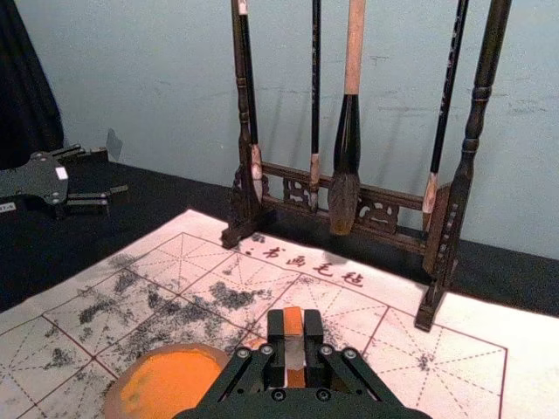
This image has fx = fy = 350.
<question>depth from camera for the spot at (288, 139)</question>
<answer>It's about 53.2 centimetres away.</answer>
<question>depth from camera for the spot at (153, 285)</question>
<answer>It's about 39.2 centimetres away.</answer>
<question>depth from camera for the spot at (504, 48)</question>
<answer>It's about 35.0 centimetres away.</answer>
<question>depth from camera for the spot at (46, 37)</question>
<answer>It's about 75.8 centimetres away.</answer>
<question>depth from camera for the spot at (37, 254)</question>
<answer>It's about 46.2 centimetres away.</answer>
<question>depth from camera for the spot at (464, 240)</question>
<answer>It's about 44.2 centimetres away.</answer>
